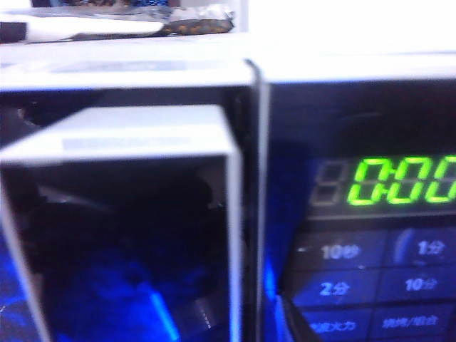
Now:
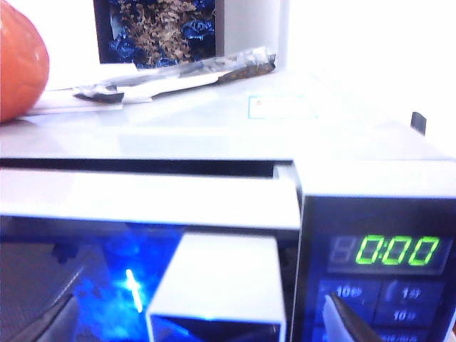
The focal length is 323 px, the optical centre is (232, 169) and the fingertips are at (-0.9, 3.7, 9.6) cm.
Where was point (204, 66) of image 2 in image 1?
[145, 13]
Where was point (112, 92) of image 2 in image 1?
[10, 19]
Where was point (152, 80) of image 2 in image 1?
[72, 16]
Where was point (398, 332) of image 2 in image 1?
[411, 312]
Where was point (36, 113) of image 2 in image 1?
out of view
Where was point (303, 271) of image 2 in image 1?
[269, 220]
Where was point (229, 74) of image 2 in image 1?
[176, 23]
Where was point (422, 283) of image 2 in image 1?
[448, 228]
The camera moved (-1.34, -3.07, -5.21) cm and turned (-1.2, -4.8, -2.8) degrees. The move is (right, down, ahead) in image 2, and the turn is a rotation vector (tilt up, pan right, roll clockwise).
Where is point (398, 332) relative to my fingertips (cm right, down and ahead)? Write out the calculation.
Same point in image 1: (411, 312)
Lens distortion: small
With the camera's turn undone = (411, 312) rotated by (1.2, 4.8, 2.8) degrees = (439, 321)
Disparity in x = 439 - 398 = 41 px
Pixels from centre = 439 - 232 = 207 px
Depth = (focal length × move right - pixels from centre × move ahead) / disparity = (323 × (-1.34) - 207 × (-5.21)) / 41 = (-432.82 - (-1078.47)) / 41 = 645.65 / 41 = 15.7 cm
Right of the camera = (x - centre x) × depth / focal length = (398 - 232) × 15.7 / 323 = 8.1 cm
Down from the camera = (y - centre y) × depth / focal length = (332 - 169) × 15.7 / 323 = 7.9 cm
Offset = (right, down, depth) - fingertips = (8.1, 7.9, 15.7) - (-0.9, 3.7, 9.6) = (9.0, 4.2, 6.1) cm
If I closed now, would that point be between the fingertips? no
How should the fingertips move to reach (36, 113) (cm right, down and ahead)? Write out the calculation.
Same point in image 1: out of view, so can't triangulate
Depth ≈ 21.7 cm
Right of the camera ≈ -13.0 cm
Down from the camera ≈ -3.8 cm
Offset = (right, down, depth) - fingertips = (-13.0, -3.8, 21.7) - (-0.9, 3.7, 9.6) = (-12.1, -7.5, 12.1) cm
If I closed now, would that point be between the fingertips? no
